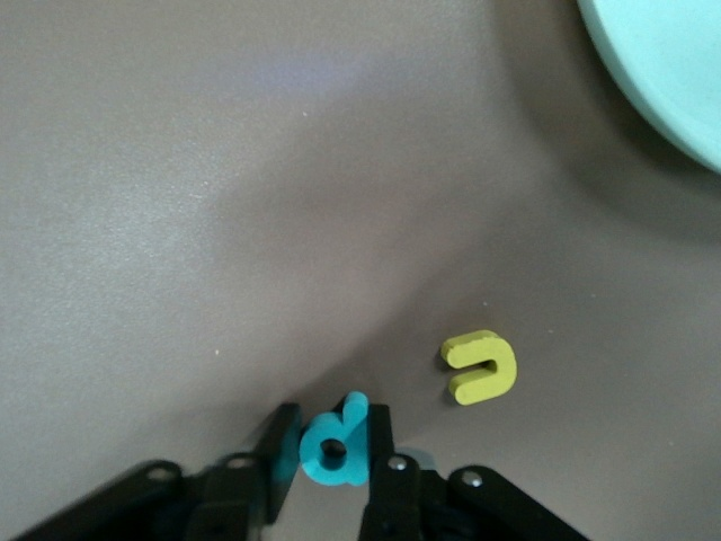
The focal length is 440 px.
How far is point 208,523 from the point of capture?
89 millimetres

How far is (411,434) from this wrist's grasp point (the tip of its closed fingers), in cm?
2.9

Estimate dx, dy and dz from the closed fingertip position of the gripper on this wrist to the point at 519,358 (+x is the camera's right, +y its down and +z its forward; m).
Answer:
(0.070, -0.027, 0.000)

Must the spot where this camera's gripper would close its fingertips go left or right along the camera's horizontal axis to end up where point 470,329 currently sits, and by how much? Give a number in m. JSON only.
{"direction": "right", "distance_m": 0.050}

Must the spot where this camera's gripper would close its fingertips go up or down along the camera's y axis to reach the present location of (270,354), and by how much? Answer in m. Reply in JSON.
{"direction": "up", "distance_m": 0.031}

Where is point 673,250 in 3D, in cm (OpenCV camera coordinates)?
(11.7, -0.8, 16.3)

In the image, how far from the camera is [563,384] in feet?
0.550

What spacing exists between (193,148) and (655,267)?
17.2 centimetres

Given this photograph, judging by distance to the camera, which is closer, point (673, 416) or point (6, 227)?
point (6, 227)

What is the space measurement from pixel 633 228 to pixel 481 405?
8.7 cm

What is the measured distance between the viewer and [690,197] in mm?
160

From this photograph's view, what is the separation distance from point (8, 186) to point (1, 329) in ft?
0.156

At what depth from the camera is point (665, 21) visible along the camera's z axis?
0.463ft

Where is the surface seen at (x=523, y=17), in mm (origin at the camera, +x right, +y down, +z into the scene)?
(54, -85, 145)

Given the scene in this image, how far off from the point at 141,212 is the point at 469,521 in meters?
0.132

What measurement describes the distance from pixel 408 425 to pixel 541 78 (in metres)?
0.133

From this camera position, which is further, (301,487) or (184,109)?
(301,487)

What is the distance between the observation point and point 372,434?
0.446 feet

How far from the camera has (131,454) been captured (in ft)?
0.507

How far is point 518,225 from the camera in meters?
0.156

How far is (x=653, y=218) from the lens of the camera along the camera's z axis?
16.0 cm

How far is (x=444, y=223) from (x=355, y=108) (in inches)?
1.95

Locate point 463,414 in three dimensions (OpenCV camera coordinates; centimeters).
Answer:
(3.8, 5.4, 16.5)

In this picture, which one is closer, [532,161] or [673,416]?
[532,161]

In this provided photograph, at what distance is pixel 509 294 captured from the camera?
0.160 metres
